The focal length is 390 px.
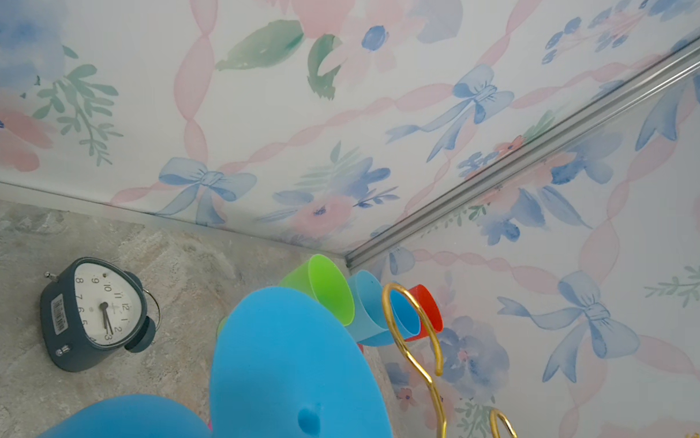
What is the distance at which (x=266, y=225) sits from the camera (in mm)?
680

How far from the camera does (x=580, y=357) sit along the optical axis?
2.411 ft

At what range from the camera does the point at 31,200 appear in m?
0.362

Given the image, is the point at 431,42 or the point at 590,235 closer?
the point at 431,42

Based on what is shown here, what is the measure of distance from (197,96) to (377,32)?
0.661 ft

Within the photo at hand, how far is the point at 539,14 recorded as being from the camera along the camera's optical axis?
1.750 feet

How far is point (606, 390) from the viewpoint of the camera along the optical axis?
0.708 meters

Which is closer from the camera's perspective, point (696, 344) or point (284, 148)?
point (284, 148)

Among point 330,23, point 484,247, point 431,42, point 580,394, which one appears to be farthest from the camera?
point 484,247

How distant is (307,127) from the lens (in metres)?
0.515

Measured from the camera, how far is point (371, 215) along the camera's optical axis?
82.8cm

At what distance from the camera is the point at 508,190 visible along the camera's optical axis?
2.770 ft

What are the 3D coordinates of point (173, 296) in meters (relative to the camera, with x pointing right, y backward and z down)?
(-0.222, -0.448, 0.091)

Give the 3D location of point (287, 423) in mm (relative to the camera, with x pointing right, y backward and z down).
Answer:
(-17, -98, 51)

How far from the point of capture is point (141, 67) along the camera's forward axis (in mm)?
341

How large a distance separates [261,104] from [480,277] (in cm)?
58.0

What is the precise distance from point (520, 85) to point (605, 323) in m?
0.398

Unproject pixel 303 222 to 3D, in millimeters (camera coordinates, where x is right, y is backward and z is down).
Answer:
(-93, -727, 9)

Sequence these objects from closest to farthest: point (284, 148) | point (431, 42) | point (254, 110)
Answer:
point (254, 110) < point (431, 42) < point (284, 148)

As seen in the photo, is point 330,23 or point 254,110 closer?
point 330,23

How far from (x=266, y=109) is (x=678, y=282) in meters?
0.678

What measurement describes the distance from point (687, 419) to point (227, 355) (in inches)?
31.83

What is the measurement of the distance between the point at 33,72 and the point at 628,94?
85.1 centimetres
